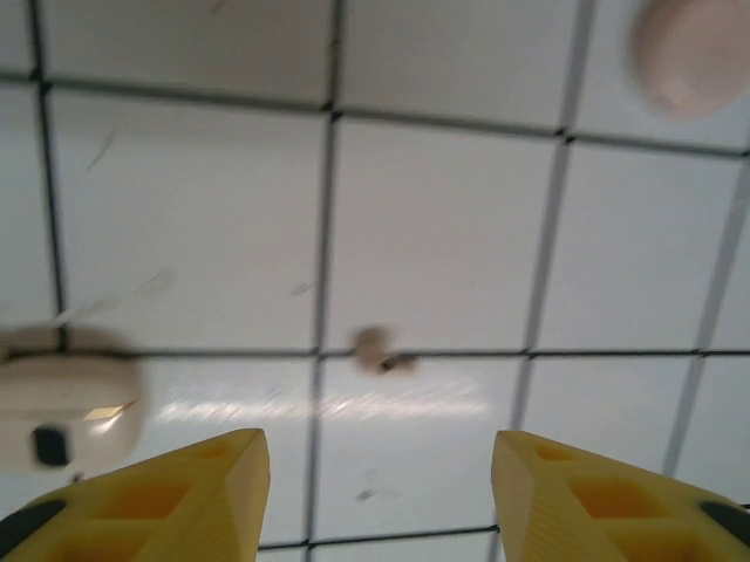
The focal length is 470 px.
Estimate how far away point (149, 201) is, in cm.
17.3
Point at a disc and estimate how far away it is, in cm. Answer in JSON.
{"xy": [696, 53], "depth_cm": 17.8}
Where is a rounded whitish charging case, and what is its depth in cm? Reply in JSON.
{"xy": [65, 410], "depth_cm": 16.6}
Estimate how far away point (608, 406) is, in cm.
23.8
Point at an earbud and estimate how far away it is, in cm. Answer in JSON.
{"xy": [376, 348], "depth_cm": 20.3}
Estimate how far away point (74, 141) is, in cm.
16.3
